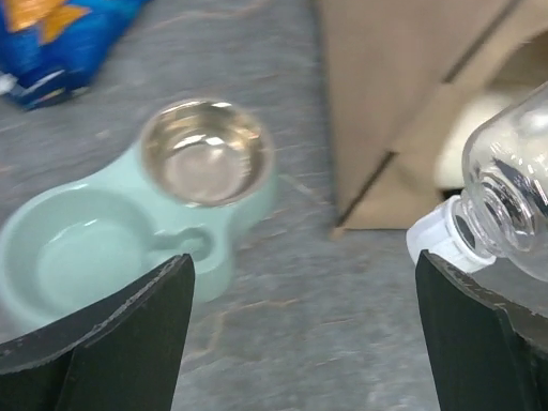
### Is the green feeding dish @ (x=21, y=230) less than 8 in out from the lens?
Nope

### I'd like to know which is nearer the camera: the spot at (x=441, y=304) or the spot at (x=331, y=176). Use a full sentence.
Looking at the spot at (x=441, y=304) and the spot at (x=331, y=176), what sits nearer the lens is the spot at (x=441, y=304).

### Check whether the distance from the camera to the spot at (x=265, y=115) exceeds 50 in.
Nope

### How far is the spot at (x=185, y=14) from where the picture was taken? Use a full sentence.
Looking through the camera, the spot at (x=185, y=14) is about 25.0 in away.

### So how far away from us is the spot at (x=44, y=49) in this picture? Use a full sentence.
From the viewpoint of this photo, the spot at (x=44, y=49) is 21.1 in away.

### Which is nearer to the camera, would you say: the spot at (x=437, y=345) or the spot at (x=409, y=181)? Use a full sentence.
Between the spot at (x=437, y=345) and the spot at (x=409, y=181), the one closer to the camera is the spot at (x=437, y=345).

